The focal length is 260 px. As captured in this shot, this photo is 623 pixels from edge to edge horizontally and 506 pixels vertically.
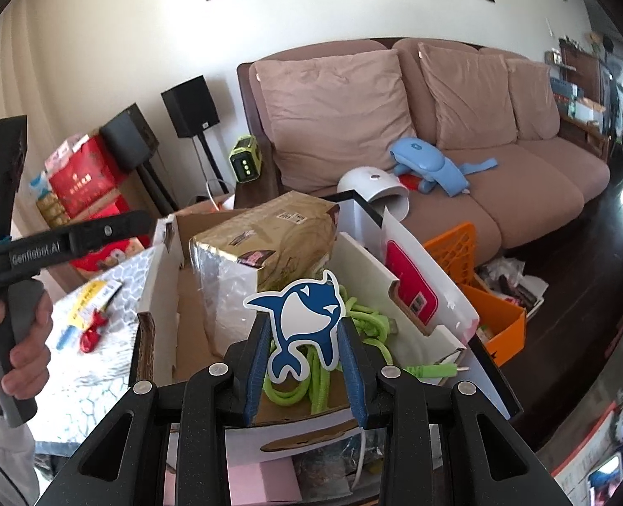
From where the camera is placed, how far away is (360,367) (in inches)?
3.14

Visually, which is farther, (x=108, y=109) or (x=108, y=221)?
(x=108, y=109)

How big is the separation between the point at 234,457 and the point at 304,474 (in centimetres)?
7.1

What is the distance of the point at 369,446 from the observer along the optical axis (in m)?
0.136

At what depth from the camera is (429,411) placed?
0.208 feet

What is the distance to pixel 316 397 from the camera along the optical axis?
0.141 meters

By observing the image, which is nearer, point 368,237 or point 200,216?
point 200,216

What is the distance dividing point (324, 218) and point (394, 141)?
0.761 metres

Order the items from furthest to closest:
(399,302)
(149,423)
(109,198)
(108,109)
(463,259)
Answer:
1. (108,109)
2. (109,198)
3. (463,259)
4. (399,302)
5. (149,423)

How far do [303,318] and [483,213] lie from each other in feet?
2.375

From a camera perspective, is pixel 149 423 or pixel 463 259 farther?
pixel 463 259

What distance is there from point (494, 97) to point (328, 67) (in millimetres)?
791

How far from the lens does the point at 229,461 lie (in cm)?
9.8

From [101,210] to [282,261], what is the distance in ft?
2.757

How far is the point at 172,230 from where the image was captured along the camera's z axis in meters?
0.241

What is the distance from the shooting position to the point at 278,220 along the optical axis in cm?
17.1

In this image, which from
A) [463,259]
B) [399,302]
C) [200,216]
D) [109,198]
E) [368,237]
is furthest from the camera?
[109,198]

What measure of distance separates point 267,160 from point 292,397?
67.0 centimetres

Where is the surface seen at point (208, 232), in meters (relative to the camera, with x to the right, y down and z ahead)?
(-0.063, -0.013, 0.147)

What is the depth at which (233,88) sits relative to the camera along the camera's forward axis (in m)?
0.911

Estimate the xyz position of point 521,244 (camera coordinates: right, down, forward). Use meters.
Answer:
(0.666, -0.028, 0.614)

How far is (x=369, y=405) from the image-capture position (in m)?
0.067

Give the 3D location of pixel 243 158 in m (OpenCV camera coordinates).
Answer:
(-0.160, -0.225, 0.568)
